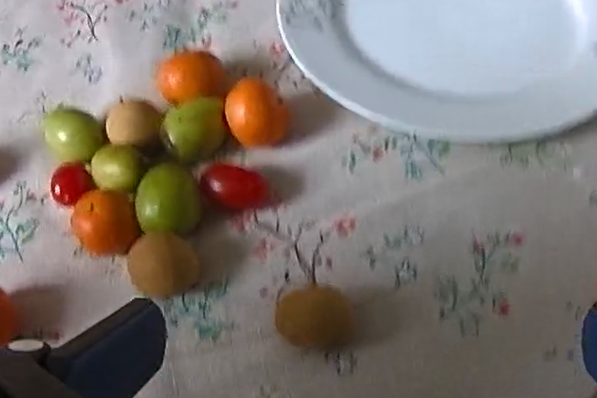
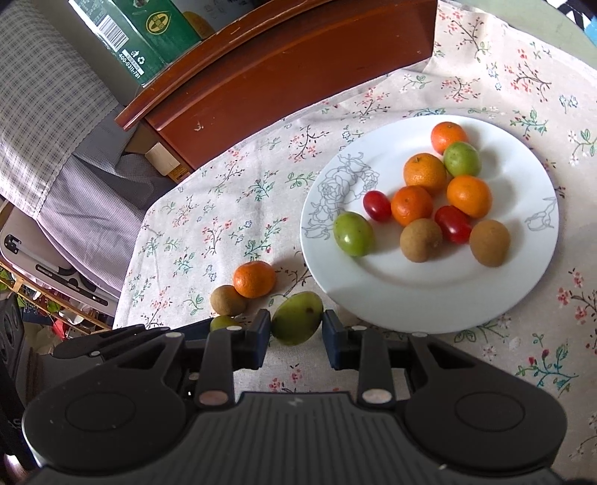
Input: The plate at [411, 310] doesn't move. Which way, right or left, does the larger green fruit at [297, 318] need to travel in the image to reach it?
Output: Right
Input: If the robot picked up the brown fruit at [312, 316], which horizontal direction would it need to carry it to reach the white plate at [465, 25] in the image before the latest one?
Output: Right
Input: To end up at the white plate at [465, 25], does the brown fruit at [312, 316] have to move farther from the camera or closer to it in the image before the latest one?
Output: Farther
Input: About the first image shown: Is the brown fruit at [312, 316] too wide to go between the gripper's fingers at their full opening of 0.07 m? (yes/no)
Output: No
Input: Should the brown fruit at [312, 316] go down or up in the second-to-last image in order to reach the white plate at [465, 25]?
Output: Up
